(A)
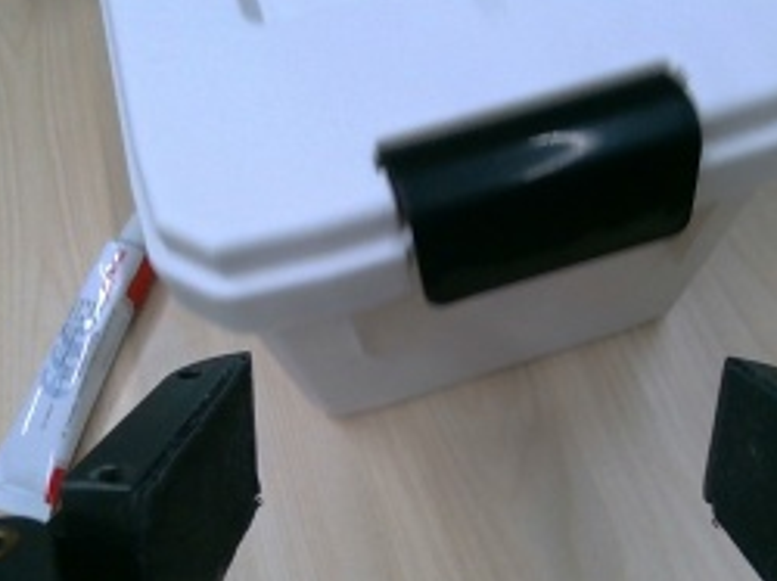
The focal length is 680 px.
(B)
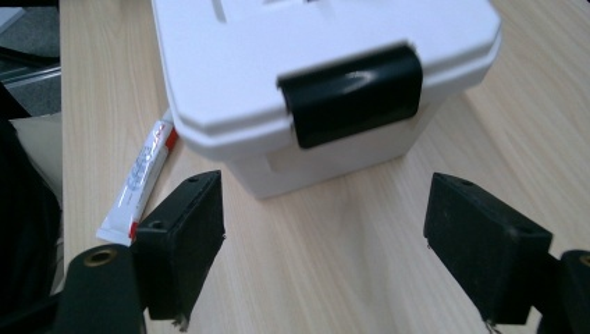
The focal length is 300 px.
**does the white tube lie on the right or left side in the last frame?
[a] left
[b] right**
[a]

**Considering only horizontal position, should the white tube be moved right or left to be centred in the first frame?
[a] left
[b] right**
[b]

